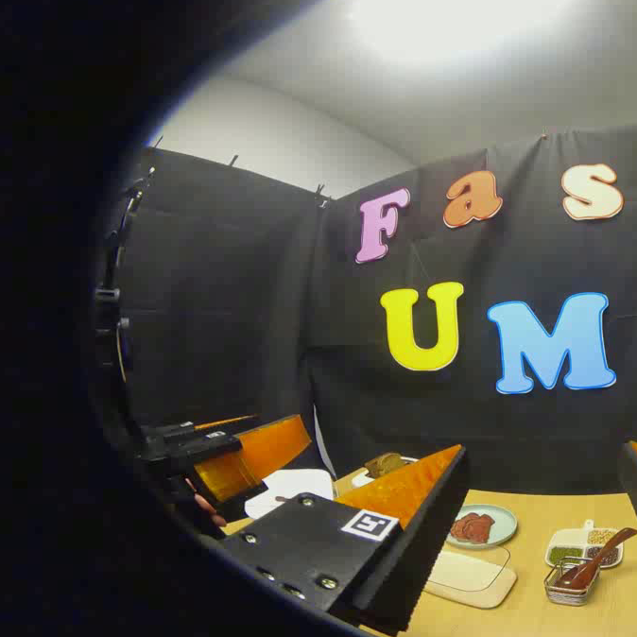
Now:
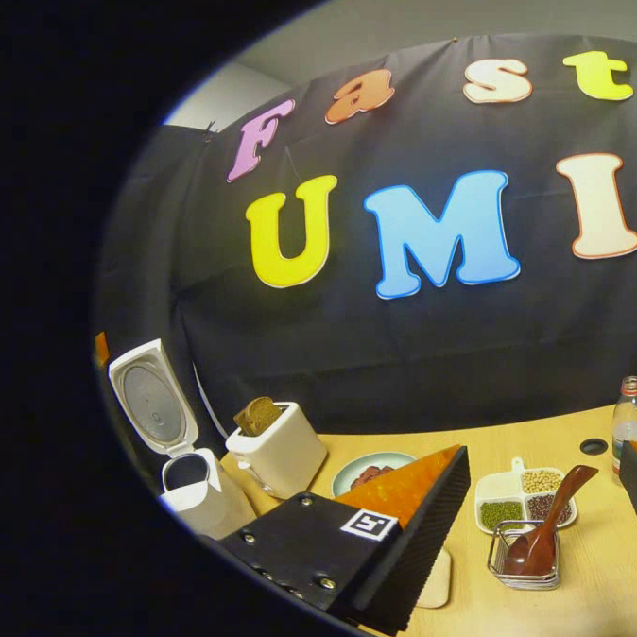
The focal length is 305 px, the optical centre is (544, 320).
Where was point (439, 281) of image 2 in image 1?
[549, 384]
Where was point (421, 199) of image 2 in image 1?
[536, 315]
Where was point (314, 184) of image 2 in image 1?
[443, 288]
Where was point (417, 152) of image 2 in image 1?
[528, 266]
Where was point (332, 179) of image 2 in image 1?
[459, 286]
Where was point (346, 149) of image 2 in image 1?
[467, 257]
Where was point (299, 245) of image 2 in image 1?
[432, 339]
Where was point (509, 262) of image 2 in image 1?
[607, 373]
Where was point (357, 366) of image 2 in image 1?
[474, 439]
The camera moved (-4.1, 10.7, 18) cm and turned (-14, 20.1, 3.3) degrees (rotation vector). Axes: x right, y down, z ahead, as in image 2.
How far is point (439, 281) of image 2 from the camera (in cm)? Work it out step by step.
Same point in image 1: (549, 384)
Lens distortion: too large to triangulate
Depth by eye ≈ 67.2 cm
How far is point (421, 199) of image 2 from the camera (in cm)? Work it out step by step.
Same point in image 1: (536, 315)
Lens distortion: too large to triangulate
Depth by eye ≈ 63.6 cm
